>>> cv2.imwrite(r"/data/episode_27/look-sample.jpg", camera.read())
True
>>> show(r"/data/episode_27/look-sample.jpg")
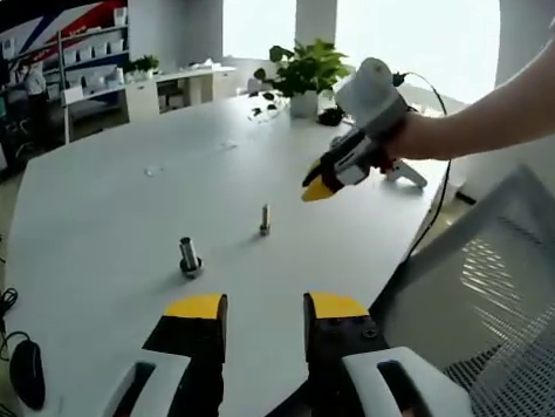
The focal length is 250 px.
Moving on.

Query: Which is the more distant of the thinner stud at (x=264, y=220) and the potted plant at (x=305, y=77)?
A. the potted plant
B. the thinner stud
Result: A. the potted plant
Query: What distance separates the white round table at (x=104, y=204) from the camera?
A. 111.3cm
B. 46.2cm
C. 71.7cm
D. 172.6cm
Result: B. 46.2cm
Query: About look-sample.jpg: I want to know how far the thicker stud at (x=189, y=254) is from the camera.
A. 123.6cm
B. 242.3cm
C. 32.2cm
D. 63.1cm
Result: C. 32.2cm
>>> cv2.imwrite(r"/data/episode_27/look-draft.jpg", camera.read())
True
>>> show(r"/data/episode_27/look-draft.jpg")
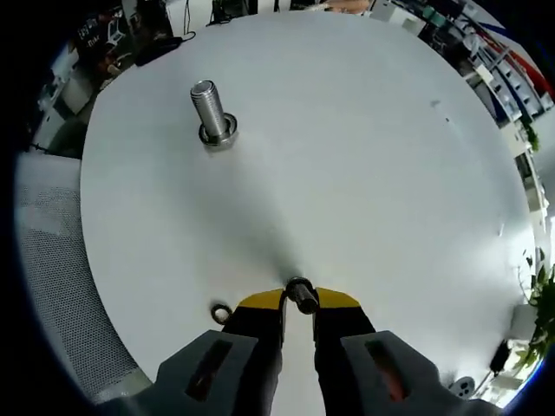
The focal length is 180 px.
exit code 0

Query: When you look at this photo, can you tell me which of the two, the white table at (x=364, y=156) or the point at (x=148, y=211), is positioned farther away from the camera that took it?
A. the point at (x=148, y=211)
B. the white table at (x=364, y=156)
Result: B. the white table at (x=364, y=156)
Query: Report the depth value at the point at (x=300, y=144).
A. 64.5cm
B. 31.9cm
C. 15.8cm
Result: C. 15.8cm
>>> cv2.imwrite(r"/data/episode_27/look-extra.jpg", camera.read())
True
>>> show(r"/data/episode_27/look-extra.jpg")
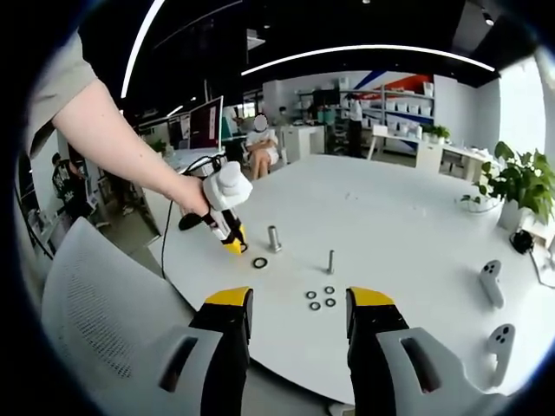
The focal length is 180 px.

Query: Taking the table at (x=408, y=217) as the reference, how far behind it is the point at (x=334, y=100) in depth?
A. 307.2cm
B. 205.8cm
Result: A. 307.2cm
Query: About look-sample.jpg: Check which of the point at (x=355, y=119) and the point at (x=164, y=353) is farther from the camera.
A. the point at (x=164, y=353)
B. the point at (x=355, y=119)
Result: B. the point at (x=355, y=119)
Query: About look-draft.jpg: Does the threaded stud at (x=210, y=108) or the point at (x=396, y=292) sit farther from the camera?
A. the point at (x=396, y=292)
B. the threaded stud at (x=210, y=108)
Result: A. the point at (x=396, y=292)
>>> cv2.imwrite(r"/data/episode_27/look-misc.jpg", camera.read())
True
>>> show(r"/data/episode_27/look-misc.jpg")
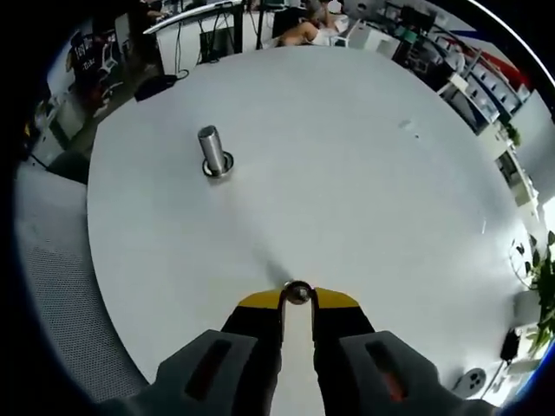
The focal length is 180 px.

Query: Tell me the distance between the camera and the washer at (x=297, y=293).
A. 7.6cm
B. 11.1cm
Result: B. 11.1cm
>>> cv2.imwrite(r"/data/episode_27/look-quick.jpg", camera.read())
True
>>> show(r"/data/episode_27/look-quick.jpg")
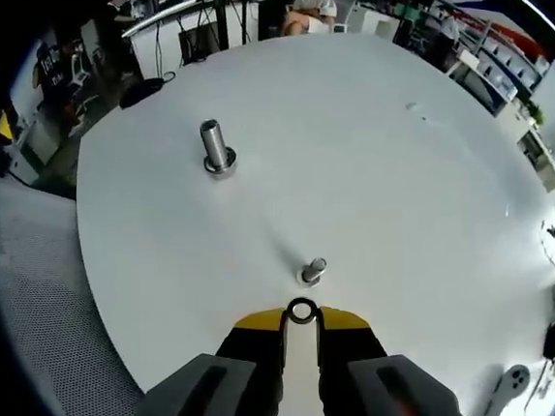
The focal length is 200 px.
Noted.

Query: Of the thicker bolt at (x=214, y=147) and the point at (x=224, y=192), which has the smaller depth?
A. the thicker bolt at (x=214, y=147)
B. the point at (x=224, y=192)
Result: A. the thicker bolt at (x=214, y=147)
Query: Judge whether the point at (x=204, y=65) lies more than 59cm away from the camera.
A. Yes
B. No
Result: B. No
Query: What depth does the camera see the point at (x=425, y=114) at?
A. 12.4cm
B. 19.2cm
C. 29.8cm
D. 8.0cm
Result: C. 29.8cm
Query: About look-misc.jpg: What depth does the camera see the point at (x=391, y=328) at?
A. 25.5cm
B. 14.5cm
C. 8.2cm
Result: B. 14.5cm
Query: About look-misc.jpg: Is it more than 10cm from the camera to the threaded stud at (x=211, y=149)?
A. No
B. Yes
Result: B. Yes
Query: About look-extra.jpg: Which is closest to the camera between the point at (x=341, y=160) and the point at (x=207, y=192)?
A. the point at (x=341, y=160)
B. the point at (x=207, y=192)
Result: B. the point at (x=207, y=192)
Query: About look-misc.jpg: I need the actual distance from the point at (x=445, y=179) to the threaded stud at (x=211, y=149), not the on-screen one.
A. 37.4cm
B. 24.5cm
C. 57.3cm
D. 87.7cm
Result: A. 37.4cm
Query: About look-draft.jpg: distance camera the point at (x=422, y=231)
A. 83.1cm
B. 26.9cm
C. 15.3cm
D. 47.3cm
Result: C. 15.3cm
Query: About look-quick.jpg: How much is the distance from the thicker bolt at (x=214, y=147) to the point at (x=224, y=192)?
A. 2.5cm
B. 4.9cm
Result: B. 4.9cm
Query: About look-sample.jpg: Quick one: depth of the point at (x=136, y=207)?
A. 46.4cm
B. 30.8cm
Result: A. 46.4cm
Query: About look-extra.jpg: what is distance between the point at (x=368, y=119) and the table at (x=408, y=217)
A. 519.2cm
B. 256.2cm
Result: A. 519.2cm
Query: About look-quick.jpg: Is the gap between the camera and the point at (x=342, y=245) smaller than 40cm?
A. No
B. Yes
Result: B. Yes
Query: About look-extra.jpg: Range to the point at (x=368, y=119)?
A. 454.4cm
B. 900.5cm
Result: A. 454.4cm
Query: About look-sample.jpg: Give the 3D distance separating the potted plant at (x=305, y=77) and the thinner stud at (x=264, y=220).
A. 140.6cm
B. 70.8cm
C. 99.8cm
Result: B. 70.8cm
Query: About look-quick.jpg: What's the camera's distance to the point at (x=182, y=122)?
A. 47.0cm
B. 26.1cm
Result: B. 26.1cm
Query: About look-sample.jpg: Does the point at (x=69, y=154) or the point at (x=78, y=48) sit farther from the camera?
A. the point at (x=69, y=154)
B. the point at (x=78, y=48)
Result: B. the point at (x=78, y=48)
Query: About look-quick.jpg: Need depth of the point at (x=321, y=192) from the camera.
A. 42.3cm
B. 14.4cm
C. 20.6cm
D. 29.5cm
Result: C. 20.6cm
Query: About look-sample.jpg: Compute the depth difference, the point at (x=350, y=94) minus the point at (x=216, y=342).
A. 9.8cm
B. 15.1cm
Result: B. 15.1cm
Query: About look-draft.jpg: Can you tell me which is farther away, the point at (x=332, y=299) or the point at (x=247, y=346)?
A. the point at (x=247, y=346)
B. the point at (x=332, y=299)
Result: B. the point at (x=332, y=299)
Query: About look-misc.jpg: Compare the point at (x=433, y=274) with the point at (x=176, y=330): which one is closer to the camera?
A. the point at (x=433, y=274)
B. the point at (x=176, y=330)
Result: B. the point at (x=176, y=330)
